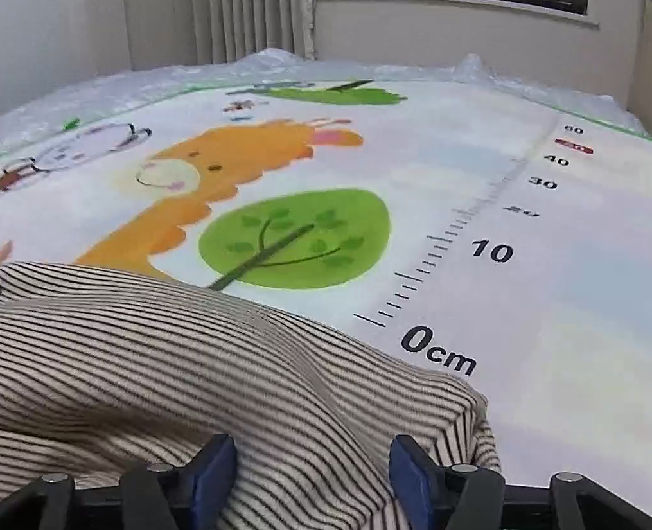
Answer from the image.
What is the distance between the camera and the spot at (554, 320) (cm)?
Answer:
26.4 centimetres
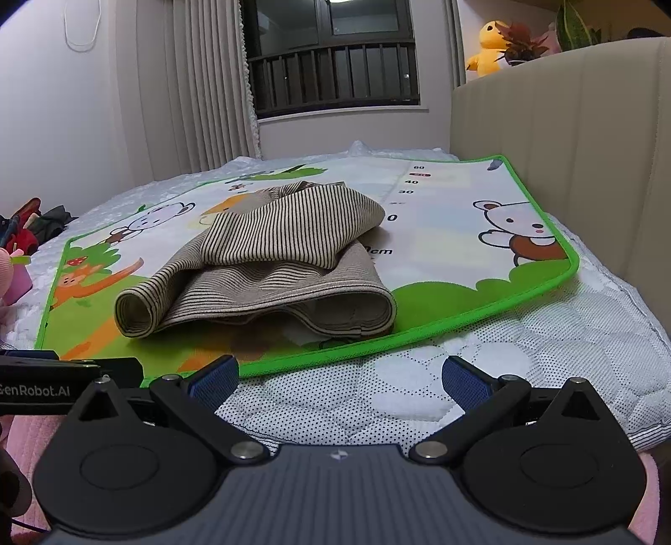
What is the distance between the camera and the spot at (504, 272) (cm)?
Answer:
30.7 centimetres
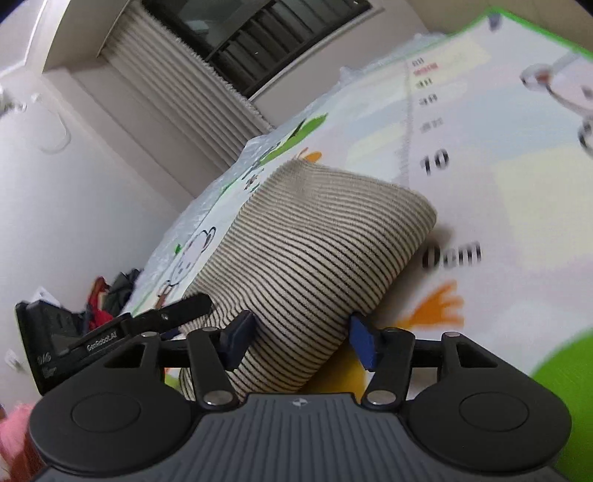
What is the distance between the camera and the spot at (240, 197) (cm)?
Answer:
70.0 centimetres
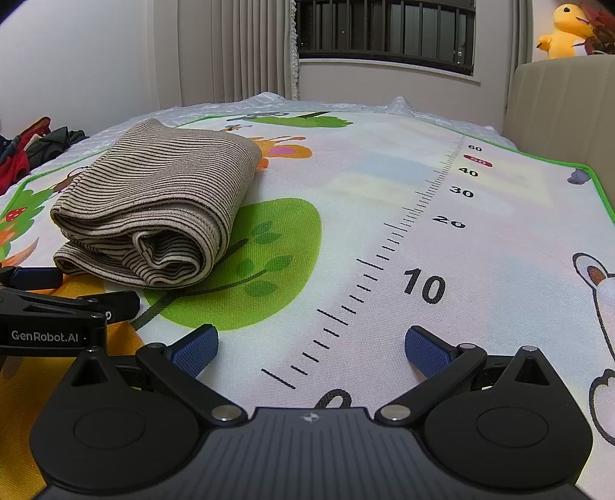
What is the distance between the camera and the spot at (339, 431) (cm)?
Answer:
5.1 centimetres
